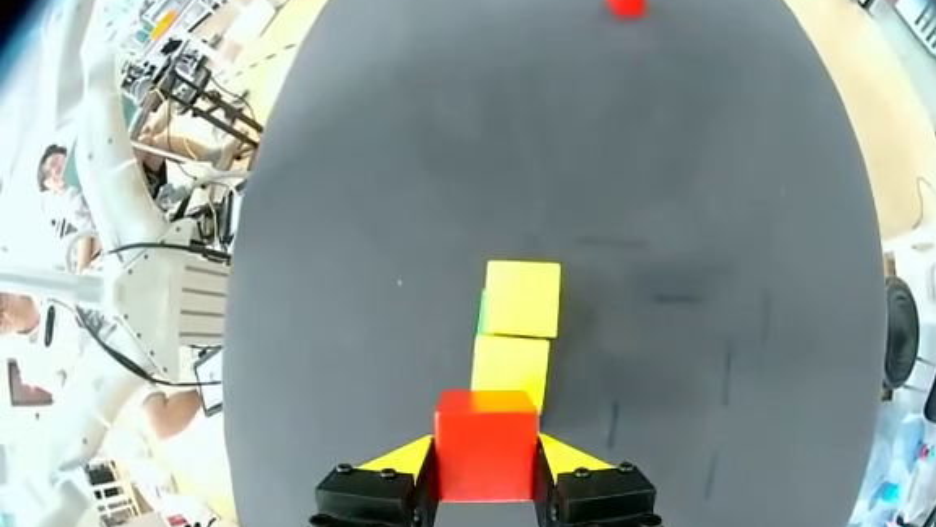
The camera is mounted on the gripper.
For this image, determine the depth of the yellow cube at (522, 290).
[A] 9.9 cm
[B] 14.0 cm
[B] 14.0 cm
Report the depth value at the red cube at (485, 431).
[A] 9.3 cm
[B] 13.3 cm
[C] 19.1 cm
[A] 9.3 cm
The yellow cube at (522, 290) less wide than 1 cm?
[A] Yes
[B] No
[B] No
